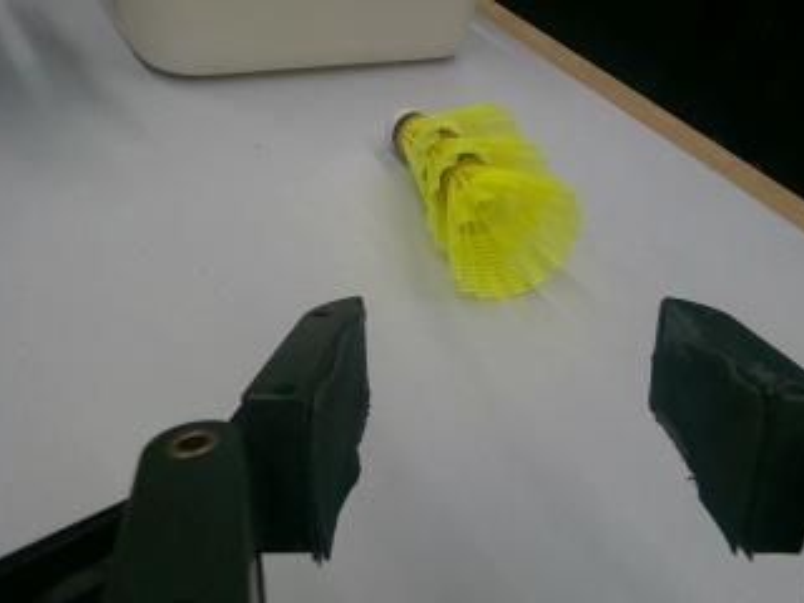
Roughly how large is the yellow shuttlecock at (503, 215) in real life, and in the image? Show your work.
True size ≈ 9.4 cm
Endpoints: (451, 112), (537, 283)
Apparent size = √((537 - 451)² + (283 - 112)²) = 191 px
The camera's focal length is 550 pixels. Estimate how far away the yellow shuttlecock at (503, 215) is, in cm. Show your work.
Distance from the camera = focal length × true size / apparent size = 550 × 9.4 / 191 = 27.1 cm
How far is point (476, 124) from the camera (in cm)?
26.9
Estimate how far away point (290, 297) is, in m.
0.232
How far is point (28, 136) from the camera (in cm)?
26.4
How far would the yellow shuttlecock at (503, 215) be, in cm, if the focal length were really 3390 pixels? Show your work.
Distance from the camera = focal length × true size / apparent size = 3390 × 9.4 / 191 = 166.8 cm
